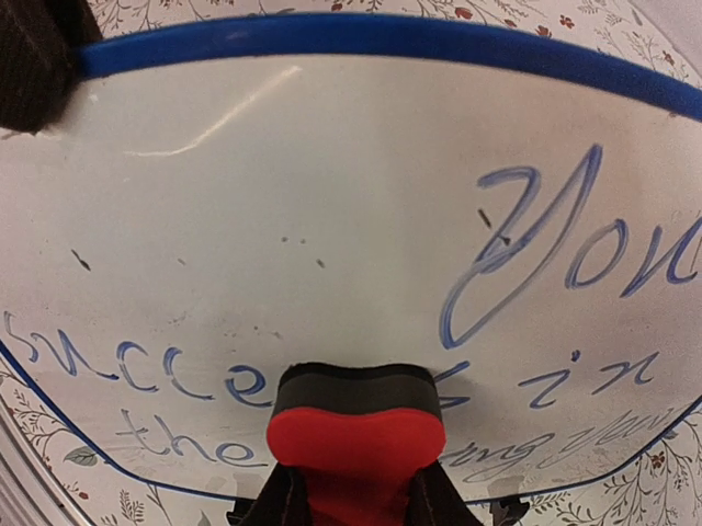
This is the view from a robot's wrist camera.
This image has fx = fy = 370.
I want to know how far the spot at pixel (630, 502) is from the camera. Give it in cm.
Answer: about 19.2 centimetres
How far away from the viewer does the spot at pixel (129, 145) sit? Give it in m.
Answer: about 0.051 metres
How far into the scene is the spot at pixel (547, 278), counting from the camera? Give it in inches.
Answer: about 2.7 inches
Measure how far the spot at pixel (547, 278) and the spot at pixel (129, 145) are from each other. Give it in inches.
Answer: about 3.1 inches
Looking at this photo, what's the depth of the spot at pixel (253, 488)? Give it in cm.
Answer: about 15.0 centimetres
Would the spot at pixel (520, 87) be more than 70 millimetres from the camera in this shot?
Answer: nope
